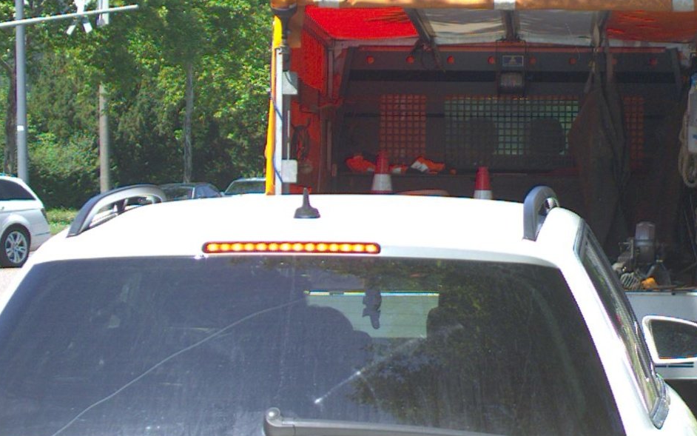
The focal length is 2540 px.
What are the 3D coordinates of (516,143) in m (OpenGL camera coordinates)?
(1.00, 0.44, -15.02)

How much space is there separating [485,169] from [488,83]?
0.53m

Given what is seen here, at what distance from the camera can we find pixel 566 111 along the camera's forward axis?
49.3 ft

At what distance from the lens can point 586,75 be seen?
14.9 metres

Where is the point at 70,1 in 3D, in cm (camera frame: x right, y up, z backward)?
(-861, 668, -7892)

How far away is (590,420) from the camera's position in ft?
14.4

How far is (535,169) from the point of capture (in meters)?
15.0

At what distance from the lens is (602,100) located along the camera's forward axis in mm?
14942

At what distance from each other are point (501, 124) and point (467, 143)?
9.2 inches

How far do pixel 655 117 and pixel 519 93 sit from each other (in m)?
0.82

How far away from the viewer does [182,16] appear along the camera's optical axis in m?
78.0

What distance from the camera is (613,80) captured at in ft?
44.5

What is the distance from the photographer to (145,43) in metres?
79.5

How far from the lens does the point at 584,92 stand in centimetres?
1497

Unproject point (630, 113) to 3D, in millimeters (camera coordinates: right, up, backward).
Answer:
(1504, 551, -13475)

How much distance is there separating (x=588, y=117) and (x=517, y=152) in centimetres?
47

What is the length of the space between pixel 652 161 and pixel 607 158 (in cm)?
143
